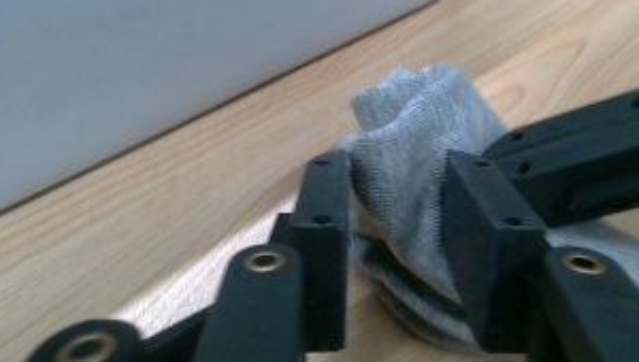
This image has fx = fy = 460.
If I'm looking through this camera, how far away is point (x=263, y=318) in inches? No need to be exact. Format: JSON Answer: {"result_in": 2}
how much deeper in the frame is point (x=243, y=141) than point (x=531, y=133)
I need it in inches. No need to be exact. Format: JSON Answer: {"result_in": 2}
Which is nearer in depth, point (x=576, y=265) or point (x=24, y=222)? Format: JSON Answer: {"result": "point (x=576, y=265)"}
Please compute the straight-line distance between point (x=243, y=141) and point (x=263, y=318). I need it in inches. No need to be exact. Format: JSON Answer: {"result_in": 4}
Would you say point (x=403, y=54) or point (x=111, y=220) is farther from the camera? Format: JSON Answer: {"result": "point (x=403, y=54)"}
